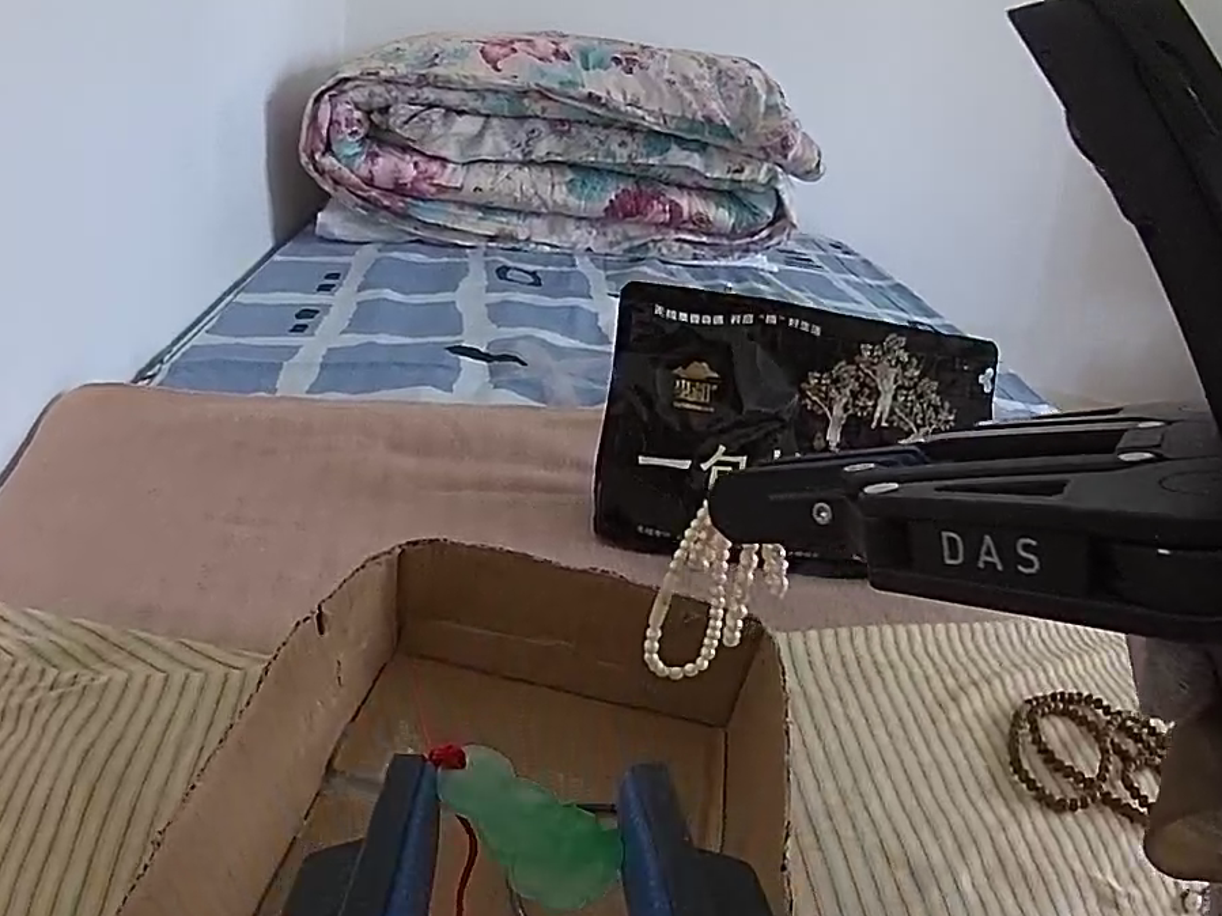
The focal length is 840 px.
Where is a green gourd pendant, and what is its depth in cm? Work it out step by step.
Location: (541, 837)
Edges: (504, 873), (552, 791)
Size in the image = sqrt((552 - 504)**2 + (873 - 791)**2) = 95 px
Actual size ~ 1.4 cm
Distance = focal length * actual size / size in the image = 840 * 1.4 / 95 = 12.4 cm
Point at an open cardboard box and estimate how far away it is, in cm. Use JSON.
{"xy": [759, 763], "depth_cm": 29.2}
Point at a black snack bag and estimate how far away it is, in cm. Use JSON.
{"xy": [793, 382], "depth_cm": 44.9}
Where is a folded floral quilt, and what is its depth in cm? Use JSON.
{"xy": [562, 137], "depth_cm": 105.4}
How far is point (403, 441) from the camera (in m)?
0.567
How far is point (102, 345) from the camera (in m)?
0.627
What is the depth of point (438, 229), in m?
1.101
